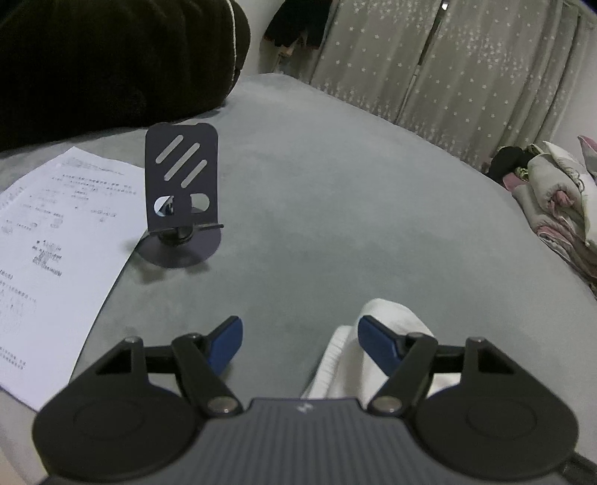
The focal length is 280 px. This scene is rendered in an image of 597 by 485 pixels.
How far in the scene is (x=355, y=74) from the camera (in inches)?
79.88

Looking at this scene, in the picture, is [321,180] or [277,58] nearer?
[321,180]

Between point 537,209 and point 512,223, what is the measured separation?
0.325 metres

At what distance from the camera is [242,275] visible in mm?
226

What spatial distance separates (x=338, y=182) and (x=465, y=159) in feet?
7.291

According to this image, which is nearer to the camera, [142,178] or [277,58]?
[142,178]

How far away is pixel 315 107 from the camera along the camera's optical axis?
915 mm

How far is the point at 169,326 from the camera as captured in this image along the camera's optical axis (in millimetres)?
167

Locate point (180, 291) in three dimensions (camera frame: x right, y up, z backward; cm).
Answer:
(-9.5, -2.8, -19.2)

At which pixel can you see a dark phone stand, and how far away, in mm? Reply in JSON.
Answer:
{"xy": [181, 193], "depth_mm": 187}

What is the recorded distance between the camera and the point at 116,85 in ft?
1.030

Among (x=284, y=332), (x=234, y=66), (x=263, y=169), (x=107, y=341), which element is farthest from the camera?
(x=234, y=66)

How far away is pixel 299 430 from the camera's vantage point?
5.0cm

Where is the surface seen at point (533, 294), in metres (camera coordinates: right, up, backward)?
(0.435, -0.076, -0.391)

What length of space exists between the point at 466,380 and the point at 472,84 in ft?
8.456

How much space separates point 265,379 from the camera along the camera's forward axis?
163 mm

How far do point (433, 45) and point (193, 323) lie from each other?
8.488ft

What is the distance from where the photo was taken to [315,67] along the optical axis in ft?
6.924
